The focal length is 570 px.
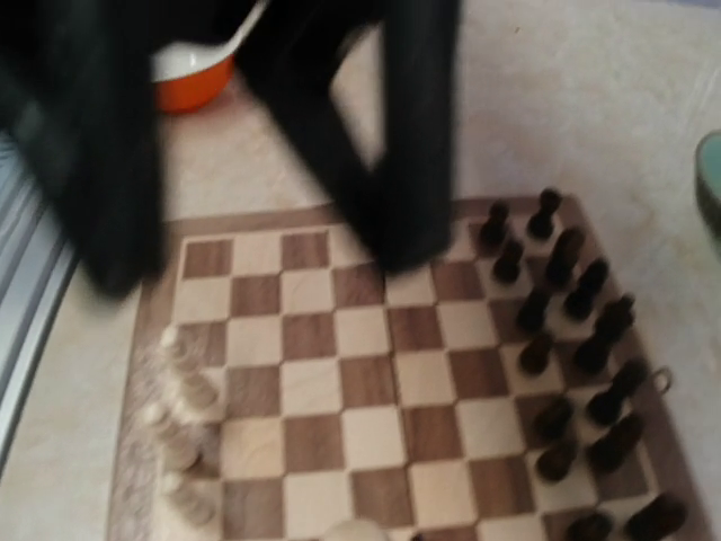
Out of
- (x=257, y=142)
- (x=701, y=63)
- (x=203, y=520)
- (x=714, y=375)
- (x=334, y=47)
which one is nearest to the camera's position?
(x=334, y=47)

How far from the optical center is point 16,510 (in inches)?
10.58

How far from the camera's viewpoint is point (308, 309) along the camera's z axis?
321 mm

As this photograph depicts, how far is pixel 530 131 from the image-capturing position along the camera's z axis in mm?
466

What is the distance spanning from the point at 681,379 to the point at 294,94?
0.30 metres

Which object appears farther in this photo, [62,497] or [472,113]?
[472,113]

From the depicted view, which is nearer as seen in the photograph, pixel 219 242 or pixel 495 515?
pixel 495 515

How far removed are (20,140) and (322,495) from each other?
22.2cm

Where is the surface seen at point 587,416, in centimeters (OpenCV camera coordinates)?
(12.0, 7.5, 27.9)

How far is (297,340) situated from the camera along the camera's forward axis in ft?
1.01

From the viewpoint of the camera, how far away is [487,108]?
486 millimetres

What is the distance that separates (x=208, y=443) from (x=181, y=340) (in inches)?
2.27

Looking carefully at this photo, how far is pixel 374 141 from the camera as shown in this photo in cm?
45.6

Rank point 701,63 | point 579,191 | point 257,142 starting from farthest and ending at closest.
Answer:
1. point 701,63
2. point 257,142
3. point 579,191

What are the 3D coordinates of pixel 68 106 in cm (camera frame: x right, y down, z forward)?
(-3.3, -1.9, 6.1)

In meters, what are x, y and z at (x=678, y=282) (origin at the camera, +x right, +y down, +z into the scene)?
(0.223, 0.008, 0.364)

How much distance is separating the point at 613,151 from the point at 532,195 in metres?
0.10

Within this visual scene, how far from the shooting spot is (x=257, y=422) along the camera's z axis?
0.28 m

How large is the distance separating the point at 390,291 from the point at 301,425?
95 millimetres

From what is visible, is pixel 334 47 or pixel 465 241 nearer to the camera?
pixel 334 47

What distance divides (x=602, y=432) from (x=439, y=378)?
0.290ft

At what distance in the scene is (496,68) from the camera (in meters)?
0.53

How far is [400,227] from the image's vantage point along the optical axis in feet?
0.32
